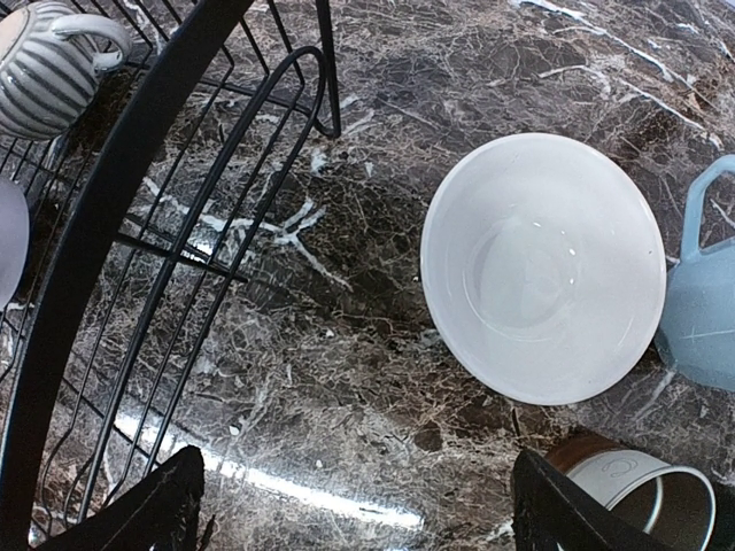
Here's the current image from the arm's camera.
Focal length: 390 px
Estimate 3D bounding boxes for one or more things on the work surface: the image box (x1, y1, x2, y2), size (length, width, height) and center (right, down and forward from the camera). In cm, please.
- white bowl: [420, 133, 666, 405]; [11.1, 11.1, 6.2]; [8.0, -0.1, 17.7] cm

